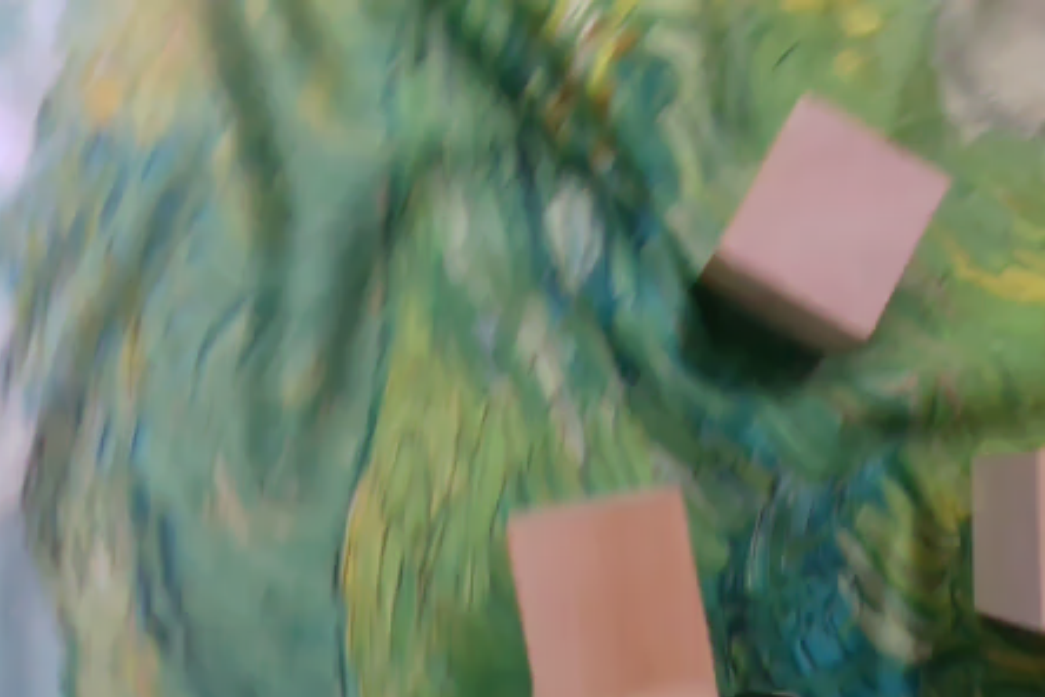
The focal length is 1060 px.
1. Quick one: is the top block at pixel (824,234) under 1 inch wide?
No
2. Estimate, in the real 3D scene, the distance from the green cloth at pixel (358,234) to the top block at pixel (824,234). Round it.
7 inches
